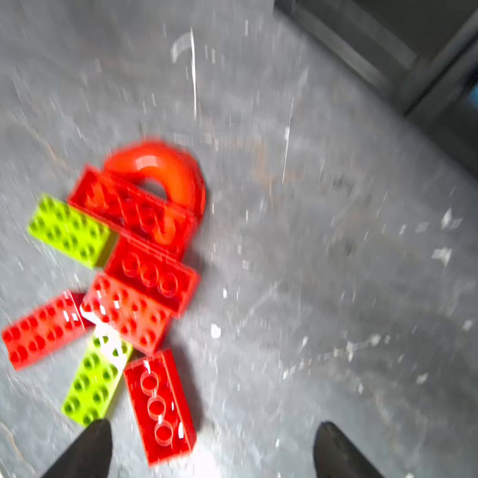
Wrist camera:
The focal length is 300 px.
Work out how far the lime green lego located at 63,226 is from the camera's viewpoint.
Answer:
233 millimeters
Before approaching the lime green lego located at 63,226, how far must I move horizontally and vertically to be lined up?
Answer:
left 113 millimeters / up 7 millimeters
